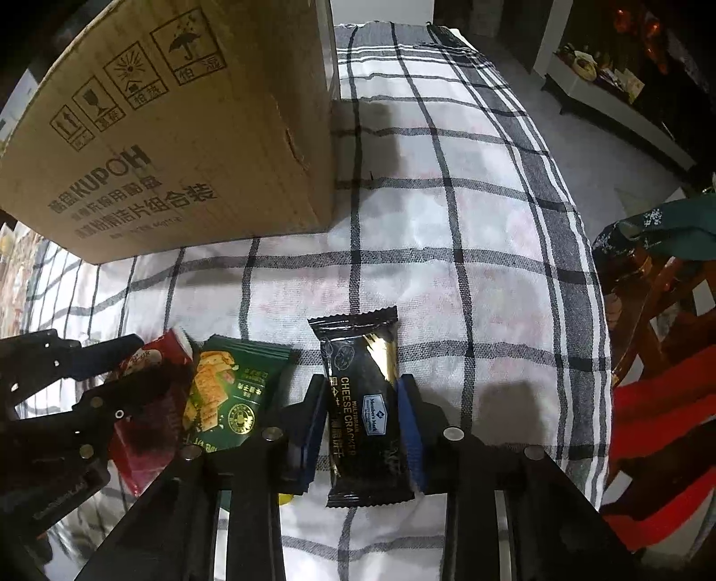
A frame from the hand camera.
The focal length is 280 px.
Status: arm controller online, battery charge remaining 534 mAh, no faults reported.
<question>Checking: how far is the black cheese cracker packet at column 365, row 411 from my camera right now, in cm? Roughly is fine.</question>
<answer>12</answer>
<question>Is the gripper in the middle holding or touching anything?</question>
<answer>Its jaws are closed around a black snack packet.</answer>
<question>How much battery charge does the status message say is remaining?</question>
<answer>534 mAh</answer>
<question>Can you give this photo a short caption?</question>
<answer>Robot gripper among snacks on a checked tablecloth</answer>
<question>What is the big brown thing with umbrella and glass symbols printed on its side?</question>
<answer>A cardboard box</answer>
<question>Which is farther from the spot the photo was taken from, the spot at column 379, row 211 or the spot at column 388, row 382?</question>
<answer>spot at column 379, row 211</answer>
